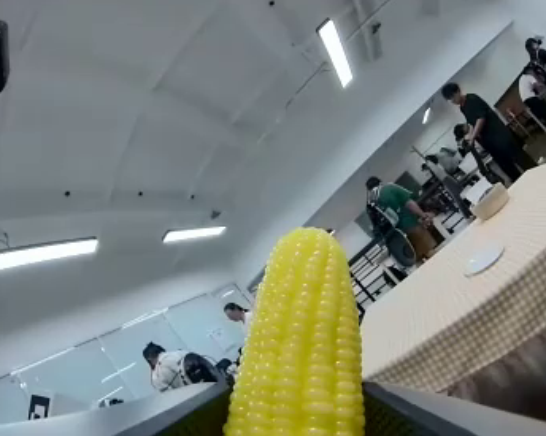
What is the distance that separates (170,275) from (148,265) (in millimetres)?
433

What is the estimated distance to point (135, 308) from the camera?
10.468 ft

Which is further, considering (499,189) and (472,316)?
(499,189)

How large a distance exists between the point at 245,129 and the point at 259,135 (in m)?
0.374

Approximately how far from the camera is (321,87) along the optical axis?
411.2cm

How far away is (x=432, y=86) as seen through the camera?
354.8 centimetres

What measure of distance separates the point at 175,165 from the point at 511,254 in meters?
3.862

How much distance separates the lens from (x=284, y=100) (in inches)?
158.03

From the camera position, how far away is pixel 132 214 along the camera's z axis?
3.319 metres

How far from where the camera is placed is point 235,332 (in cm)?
398.8

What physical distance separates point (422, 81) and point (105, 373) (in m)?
6.491

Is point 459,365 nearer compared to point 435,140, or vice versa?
point 459,365

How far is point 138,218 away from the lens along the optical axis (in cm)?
348.6

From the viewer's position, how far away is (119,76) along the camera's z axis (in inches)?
86.88

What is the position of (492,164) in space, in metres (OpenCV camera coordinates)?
(2.742, -0.814, 2.365)

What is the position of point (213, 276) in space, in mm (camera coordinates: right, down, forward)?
(-1258, 1199, 4843)

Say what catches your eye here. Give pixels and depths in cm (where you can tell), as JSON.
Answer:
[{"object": "yellow corn cob", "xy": [292, 425]}, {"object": "small white plate", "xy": [484, 260], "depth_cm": 56.0}, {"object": "table", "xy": [534, 267]}]

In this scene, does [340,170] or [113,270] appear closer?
[113,270]
